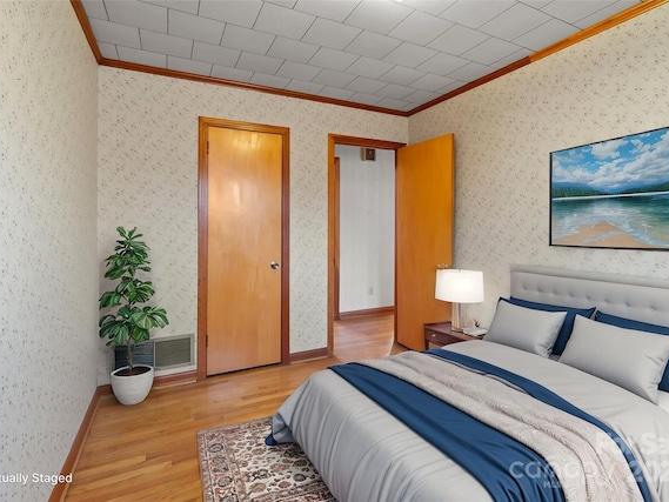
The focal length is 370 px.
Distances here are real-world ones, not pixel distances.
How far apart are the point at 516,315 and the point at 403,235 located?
186 cm

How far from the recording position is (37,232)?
1.65 metres

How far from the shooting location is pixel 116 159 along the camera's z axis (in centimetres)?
312

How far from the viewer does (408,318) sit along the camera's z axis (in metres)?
4.26

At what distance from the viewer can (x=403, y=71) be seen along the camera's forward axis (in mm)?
3280

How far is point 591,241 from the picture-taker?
2.59 m

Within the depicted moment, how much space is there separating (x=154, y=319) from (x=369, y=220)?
13.0 ft

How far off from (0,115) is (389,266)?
18.0 feet

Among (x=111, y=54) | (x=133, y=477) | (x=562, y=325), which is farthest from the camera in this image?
(x=111, y=54)

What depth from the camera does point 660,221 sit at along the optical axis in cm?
224

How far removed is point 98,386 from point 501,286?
3521 mm

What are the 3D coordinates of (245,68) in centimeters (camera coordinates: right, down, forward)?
(-77, -158, 325)

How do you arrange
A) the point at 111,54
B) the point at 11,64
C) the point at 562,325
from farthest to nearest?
1. the point at 111,54
2. the point at 562,325
3. the point at 11,64

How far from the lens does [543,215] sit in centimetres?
293

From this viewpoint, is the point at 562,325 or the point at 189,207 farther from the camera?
the point at 189,207

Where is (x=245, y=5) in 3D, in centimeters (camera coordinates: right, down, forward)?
(-56, -154, 235)

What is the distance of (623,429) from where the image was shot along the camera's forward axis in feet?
5.10

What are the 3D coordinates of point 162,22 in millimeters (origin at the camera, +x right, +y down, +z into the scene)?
(-1165, -1551, 2557)

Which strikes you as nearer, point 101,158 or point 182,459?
point 182,459

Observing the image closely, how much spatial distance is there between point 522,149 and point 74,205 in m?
3.31

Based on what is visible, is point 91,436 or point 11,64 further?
point 91,436

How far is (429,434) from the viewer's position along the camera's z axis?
148 centimetres

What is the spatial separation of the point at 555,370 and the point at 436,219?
2026 millimetres
